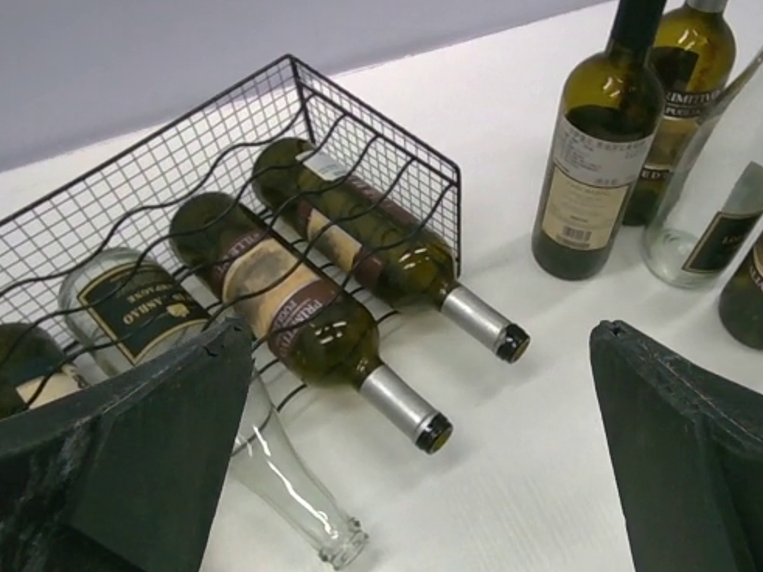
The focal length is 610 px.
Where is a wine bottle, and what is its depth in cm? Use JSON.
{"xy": [364, 233], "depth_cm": 49.9}
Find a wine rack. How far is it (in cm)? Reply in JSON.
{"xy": [8, 269], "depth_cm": 56.4}
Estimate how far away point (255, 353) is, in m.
0.516
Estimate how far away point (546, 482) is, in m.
0.459
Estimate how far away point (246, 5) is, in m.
0.637
